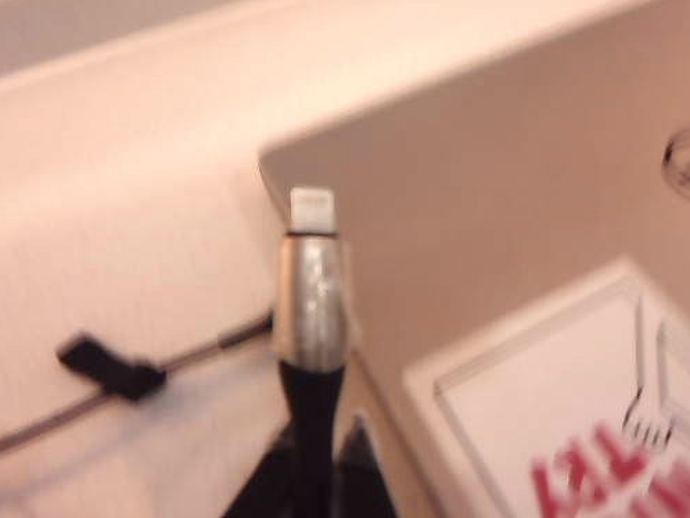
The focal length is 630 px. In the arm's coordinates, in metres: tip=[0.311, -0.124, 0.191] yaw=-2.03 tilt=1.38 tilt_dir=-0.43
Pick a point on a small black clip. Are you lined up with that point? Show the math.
Small black clip: at (110, 369)
Going straight down, the gripper lands: below the picture
Error right in the picture: about -0.104 m
Error up in the picture: about 0.085 m
Picture right, in the arm's axes = (cos(yaw), sin(yaw)) = (cos(-2.03), sin(-2.03)) = (-0.443, -0.896)
Picture up, in the arm's axes = (-sin(yaw), cos(yaw)) = (0.896, -0.443)
Move = error right * picture right + error up * picture up = -0.104 * (-0.443, -0.896) + 0.085 * (0.896, -0.443) = (0.122, 0.056) m
Goal = tip + move = (0.311, -0.124) + (0.122, 0.056) = (0.433, -0.068) m
Length of the move = sqrt(0.122^2 + 0.056^2) = 0.134 m
Lined up (within 0.02 m)? 0.134 >= 0.02, so no
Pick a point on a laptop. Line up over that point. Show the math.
Laptop: at (553, 226)
Going straight down, the gripper lands: below the picture
Error right in the picture: about 0.063 m
Error up in the picture: about 0.127 m
Picture right, in the arm's axes = (cos(yaw), sin(yaw)) = (cos(-2.03), sin(-2.03)) = (-0.443, -0.896)
Picture up, in the arm's axes = (-sin(yaw), cos(yaw)) = (0.896, -0.443)
Move = error right * picture right + error up * picture up = 0.063 * (-0.443, -0.896) + 0.127 * (0.896, -0.443) = (0.086, -0.113) m
Goal = tip + move = (0.311, -0.124) + (0.086, -0.113) = (0.397, -0.237) m
Length of the move = sqrt(0.086^2 + (-0.113)^2) = 0.142 m
Lined up before the move (within 0.02 m)? 0.142 >= 0.02, so no
